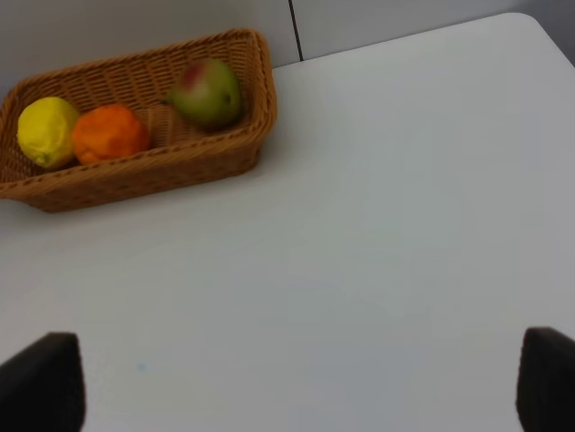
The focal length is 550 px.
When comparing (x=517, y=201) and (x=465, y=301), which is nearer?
(x=465, y=301)

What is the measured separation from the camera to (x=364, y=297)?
43.3 centimetres

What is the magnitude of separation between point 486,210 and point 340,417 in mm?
213

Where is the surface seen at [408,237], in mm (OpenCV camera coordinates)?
(102, 18, 462)

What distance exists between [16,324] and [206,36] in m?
0.355

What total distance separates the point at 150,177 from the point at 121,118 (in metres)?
0.070

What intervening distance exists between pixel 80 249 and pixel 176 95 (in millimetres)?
179

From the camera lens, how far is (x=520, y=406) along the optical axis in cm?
12.1

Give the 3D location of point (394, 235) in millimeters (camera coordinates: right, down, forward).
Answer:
(91, 17, 467)

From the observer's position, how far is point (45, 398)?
101 millimetres

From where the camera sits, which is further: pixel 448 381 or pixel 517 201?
pixel 517 201

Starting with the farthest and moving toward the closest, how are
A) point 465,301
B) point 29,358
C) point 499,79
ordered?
point 499,79 → point 465,301 → point 29,358

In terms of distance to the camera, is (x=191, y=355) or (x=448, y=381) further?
(x=191, y=355)

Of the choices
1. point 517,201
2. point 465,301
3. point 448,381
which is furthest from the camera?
point 517,201

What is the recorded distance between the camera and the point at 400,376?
1.263ft

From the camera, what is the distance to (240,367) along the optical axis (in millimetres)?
414

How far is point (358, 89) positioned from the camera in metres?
0.607

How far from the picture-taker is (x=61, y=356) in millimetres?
107

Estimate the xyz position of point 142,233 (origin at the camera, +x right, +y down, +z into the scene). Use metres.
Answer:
(-0.140, 0.017, 0.529)

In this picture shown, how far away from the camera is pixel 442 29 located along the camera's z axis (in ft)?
2.129

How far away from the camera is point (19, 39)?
60.6cm

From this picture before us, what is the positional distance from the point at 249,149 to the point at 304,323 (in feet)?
0.571

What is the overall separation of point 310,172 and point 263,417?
24.1 cm
